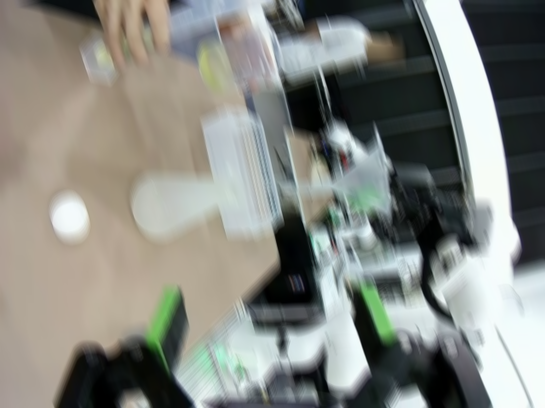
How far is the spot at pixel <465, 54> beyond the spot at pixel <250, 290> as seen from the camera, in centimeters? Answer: Approximately 277 cm.
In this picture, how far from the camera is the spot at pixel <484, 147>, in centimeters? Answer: Its depth is about 369 cm.
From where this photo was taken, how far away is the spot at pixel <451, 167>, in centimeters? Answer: Somewhere near 412 cm.
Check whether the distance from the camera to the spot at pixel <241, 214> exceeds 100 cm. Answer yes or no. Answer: no
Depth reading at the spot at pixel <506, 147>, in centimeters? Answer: I'd estimate 357 cm.
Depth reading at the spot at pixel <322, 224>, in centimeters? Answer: 228 cm, roughly.
